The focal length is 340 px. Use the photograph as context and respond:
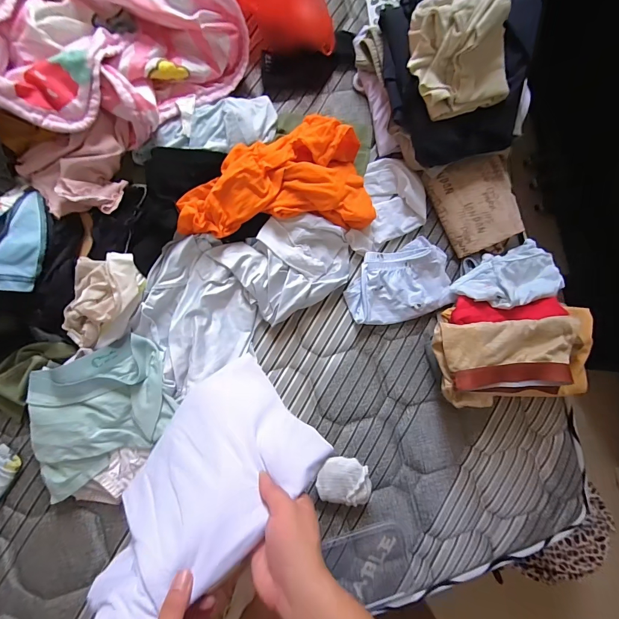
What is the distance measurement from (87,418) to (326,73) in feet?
2.327

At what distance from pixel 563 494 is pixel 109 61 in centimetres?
103.2

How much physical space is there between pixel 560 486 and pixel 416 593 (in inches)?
12.96

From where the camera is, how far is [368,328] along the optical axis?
0.597 metres

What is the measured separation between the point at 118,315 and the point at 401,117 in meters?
0.547

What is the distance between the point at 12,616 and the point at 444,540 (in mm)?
688

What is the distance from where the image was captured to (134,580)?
1.071 feet

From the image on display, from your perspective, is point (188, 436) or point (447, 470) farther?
point (447, 470)

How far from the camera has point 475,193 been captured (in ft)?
1.957

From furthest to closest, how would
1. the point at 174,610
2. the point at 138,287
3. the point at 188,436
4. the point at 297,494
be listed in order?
the point at 138,287 > the point at 188,436 > the point at 297,494 > the point at 174,610

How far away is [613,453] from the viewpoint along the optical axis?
1265 millimetres

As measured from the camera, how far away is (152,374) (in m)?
0.513

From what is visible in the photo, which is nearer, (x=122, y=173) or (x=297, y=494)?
(x=297, y=494)

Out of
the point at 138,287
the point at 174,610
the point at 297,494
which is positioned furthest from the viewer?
the point at 138,287

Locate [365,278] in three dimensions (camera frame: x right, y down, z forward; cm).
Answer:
(9.7, -5.3, 57.6)

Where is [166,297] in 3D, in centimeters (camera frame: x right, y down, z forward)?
(-22.4, -1.9, 52.6)

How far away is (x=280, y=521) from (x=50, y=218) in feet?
1.663

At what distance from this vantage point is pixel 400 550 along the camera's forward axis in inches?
22.56

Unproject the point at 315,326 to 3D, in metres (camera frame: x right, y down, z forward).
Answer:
(0.011, 0.029, 0.588)

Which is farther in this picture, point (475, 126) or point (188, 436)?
point (475, 126)

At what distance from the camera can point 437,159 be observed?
571 mm

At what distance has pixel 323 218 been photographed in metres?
0.561

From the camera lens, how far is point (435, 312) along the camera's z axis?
24.07 inches
